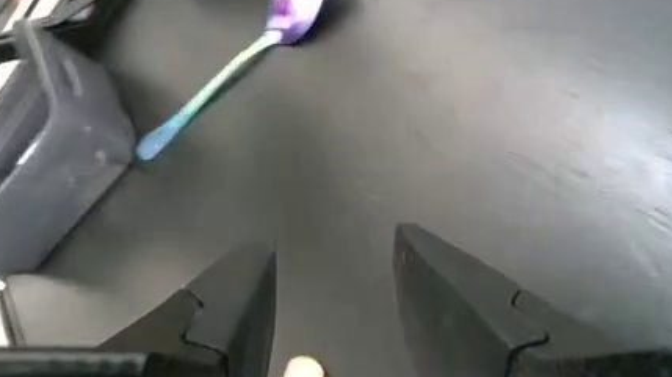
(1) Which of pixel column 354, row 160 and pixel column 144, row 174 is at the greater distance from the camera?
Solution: pixel column 144, row 174
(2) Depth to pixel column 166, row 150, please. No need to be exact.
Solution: 38 centimeters
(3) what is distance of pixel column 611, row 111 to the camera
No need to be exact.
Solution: 25 centimeters
